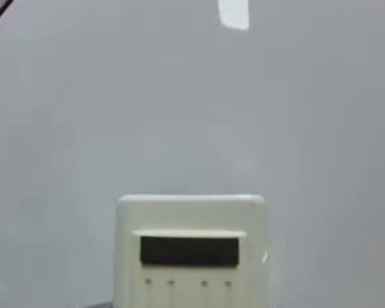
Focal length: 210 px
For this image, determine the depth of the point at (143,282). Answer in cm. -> About 6.2 cm.
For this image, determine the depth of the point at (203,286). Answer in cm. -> About 6.1 cm.
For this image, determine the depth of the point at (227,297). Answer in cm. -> About 6.0 cm.
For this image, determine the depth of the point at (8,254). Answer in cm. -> About 10.9 cm.
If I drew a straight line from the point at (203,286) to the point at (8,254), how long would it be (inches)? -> About 5.6 in.
